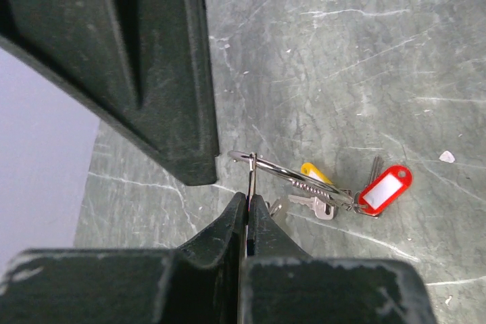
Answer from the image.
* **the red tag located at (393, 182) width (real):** 0.8 inches
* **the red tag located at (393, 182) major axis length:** 1.9 inches
